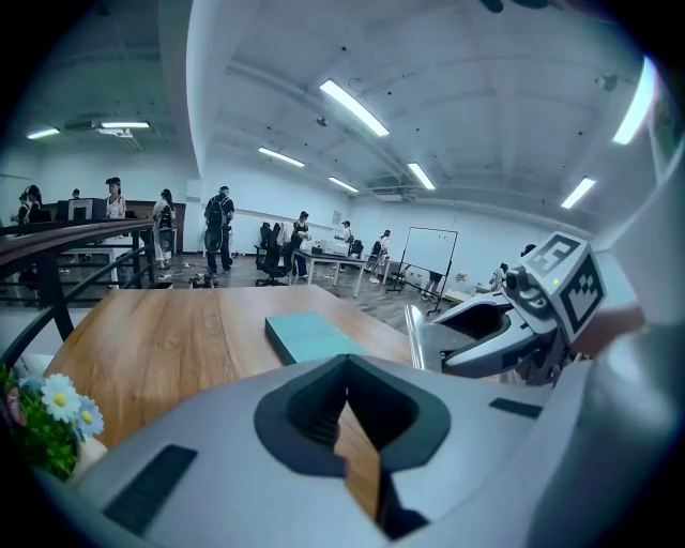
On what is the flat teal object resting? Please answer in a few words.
On the wooden tabletop
How long would a straight line from the point near column 424, row 341 to point column 480, row 282 be? Report lengths in feet. A rough figure will do. Digits only.
16
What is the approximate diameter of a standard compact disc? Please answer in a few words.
About 12 centimetres
What's the distance from my viewpoint to point column 489, row 230? Report lengths in feet. A rough figure will do. Digits only.
11
Q: distance between point column 399, row 171 and point column 288, row 267? Report lengths in feet. A rough figure will do. Digits only.
13
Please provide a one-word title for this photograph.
Robotics
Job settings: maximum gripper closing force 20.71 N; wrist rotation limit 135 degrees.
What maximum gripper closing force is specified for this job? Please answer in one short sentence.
The maximum gripper closing force is 20.71 N.
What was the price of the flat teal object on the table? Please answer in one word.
Unknown
If I drew a straight line from point column 222, row 278 to point column 380, row 300, how long would it be? Report lengths in feet. A rough figure will do. Digits only.
10
